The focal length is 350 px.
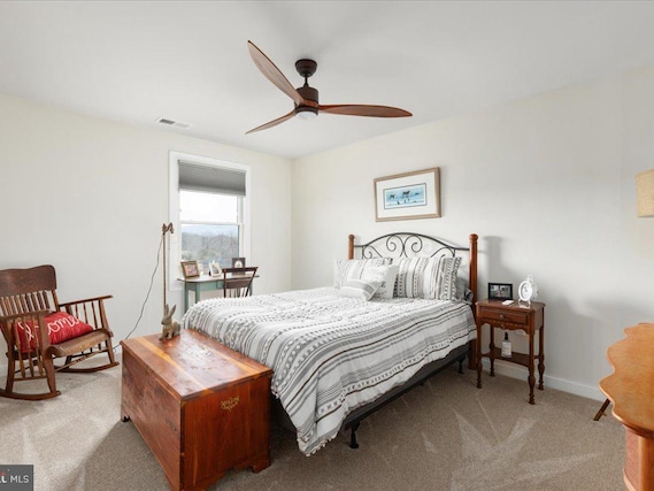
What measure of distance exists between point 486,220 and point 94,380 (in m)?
3.82

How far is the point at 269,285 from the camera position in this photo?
5.06 meters

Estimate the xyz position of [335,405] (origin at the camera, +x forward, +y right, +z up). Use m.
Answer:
(1.74, 0.04, -0.80)

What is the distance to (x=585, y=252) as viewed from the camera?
9.18 feet

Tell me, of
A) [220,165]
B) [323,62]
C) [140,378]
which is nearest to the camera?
[140,378]

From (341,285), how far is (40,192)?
3.01m

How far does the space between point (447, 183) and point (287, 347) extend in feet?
8.40

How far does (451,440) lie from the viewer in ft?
7.00

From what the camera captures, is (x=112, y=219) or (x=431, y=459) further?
(x=112, y=219)

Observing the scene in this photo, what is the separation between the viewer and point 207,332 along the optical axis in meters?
2.50

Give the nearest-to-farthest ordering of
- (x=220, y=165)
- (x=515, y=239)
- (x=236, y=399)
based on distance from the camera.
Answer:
1. (x=236, y=399)
2. (x=515, y=239)
3. (x=220, y=165)

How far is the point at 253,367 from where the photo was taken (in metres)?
1.90

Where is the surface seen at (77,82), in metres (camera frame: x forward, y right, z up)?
(2.77, -2.01, 1.32)

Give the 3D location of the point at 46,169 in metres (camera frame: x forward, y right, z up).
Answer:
(3.27, -2.67, 0.72)

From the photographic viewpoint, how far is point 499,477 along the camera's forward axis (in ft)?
5.94

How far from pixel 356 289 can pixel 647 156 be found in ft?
7.82

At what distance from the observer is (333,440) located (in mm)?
2104

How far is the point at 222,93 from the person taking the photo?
2982mm

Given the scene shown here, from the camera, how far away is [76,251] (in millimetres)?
3440

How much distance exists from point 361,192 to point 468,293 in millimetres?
1815

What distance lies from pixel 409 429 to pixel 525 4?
2.58 metres

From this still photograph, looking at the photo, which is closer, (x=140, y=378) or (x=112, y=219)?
(x=140, y=378)
